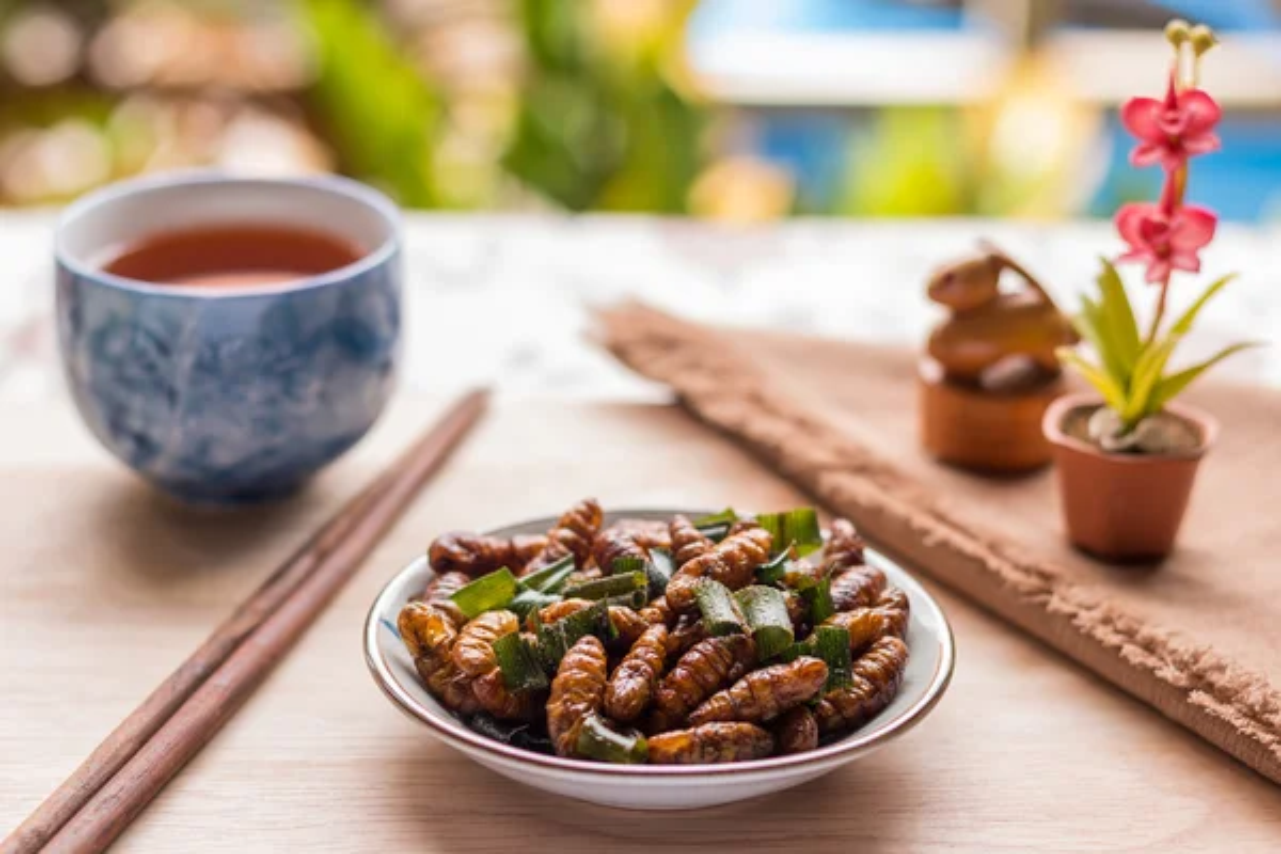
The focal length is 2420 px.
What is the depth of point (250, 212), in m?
0.677
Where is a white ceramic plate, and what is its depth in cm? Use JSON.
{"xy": [652, 776], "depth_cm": 49.0}
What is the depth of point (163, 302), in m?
0.601
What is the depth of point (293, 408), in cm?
61.9
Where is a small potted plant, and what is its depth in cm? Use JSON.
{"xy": [1130, 364], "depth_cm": 60.2}
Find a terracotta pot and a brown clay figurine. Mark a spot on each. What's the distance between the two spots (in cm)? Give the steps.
Terracotta pot: at (1124, 487), depth ≈ 59.9 cm
Brown clay figurine: at (991, 366), depth ≈ 65.3 cm
Gap across the image ≈ 4.0 cm
Depth gap = 65.3 - 59.9 = 5.4 cm
Straight-line distance = √(gap across the image² + depth gap²) = √(4.0² + 5.4²) = 6.7 cm
